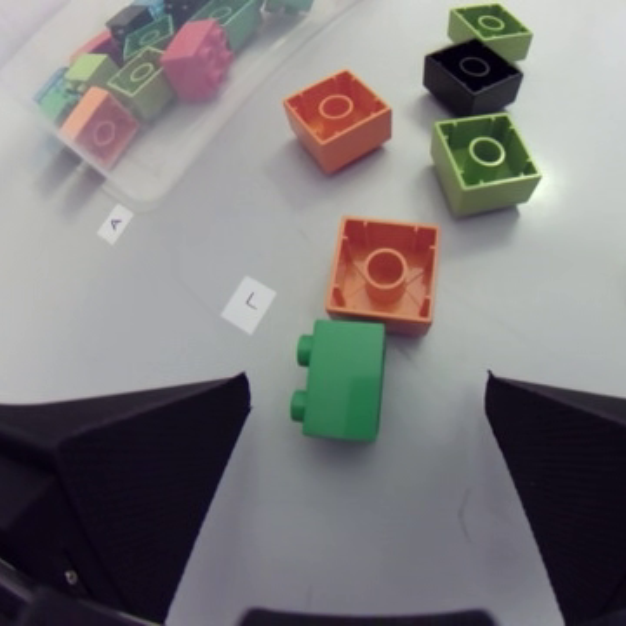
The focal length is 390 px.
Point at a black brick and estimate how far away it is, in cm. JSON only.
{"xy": [472, 73], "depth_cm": 14.5}
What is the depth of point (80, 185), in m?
0.167
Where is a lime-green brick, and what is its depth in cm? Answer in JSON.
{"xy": [486, 160], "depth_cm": 14.0}
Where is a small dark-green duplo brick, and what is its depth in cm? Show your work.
Position in the image: (345, 383)
Edge pixels: (332, 438), (343, 320)
Span in pixels = sqrt((343 - 332)^2 + (438 - 320)^2) = 119 px
Real span ≈ 3.1 cm
Depth = focal length * real span / span in pixels = 390 * 3.1 / 119 = 10.2 cm
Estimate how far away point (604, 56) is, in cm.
18.0
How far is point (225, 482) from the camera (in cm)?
11.9
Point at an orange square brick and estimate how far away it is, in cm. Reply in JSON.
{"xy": [386, 275], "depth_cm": 12.8}
